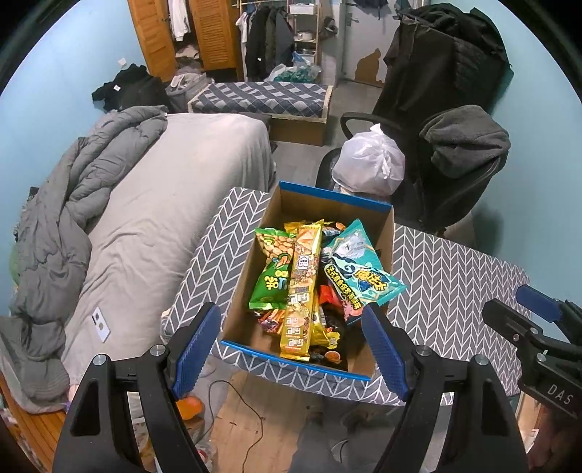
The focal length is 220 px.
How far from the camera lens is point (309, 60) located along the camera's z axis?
1.398 m

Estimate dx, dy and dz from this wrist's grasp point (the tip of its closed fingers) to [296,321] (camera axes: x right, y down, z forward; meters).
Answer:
(0.009, 0.070, 0.164)

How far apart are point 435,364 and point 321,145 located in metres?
1.733

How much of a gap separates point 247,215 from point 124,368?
17.88 inches

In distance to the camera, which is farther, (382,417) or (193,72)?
(193,72)

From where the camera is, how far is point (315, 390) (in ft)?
1.092

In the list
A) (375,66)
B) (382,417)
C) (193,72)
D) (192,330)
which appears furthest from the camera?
(375,66)

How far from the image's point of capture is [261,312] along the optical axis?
0.341 m

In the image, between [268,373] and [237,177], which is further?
[237,177]

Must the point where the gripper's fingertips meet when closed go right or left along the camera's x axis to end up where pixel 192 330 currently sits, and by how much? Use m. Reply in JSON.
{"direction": "left", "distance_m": 0.044}

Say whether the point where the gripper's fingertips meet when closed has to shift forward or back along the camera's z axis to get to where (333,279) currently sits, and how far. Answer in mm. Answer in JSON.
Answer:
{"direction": "forward", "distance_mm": 191}

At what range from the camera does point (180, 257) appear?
2.465 ft

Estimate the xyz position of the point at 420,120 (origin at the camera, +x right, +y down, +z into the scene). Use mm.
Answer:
(619, -589, 803)

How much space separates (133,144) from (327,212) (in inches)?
46.22

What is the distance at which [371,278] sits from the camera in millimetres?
303

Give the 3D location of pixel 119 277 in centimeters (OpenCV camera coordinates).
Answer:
(-68.5, 13.2, 69.3)

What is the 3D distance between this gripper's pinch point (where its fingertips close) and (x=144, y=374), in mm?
90

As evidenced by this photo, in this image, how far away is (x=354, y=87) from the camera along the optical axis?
2.132 metres

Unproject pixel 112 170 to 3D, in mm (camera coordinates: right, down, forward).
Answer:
(-948, -398, 856)

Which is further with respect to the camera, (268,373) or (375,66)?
(375,66)

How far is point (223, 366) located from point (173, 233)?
2.191 ft

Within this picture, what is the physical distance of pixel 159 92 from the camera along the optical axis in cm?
122.5

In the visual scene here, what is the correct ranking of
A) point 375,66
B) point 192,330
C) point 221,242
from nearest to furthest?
point 192,330 → point 221,242 → point 375,66

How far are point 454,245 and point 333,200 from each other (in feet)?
1.129

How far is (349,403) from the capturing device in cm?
81.4

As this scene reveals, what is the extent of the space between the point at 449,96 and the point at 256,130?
995 mm

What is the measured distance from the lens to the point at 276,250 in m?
0.336
